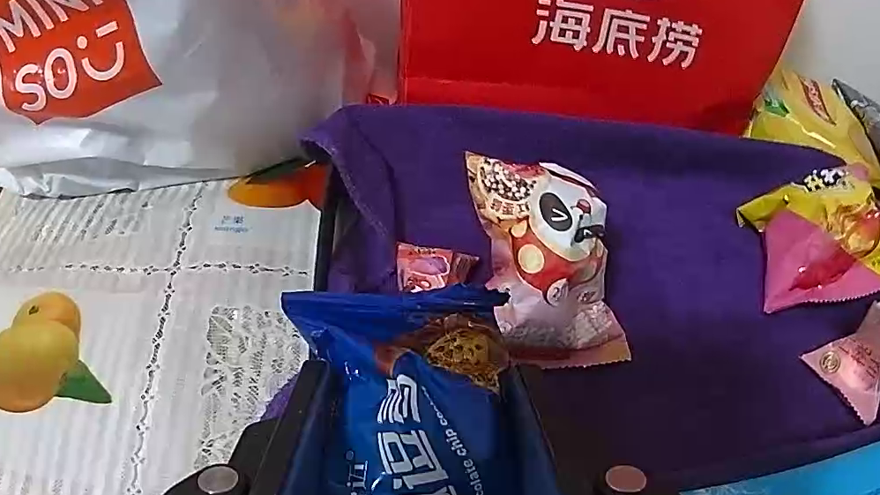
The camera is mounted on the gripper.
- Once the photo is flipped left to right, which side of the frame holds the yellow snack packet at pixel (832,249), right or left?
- Left.
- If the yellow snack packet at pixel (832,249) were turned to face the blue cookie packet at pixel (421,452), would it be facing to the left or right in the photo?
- Left.
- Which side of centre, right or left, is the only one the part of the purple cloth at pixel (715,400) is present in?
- Right.
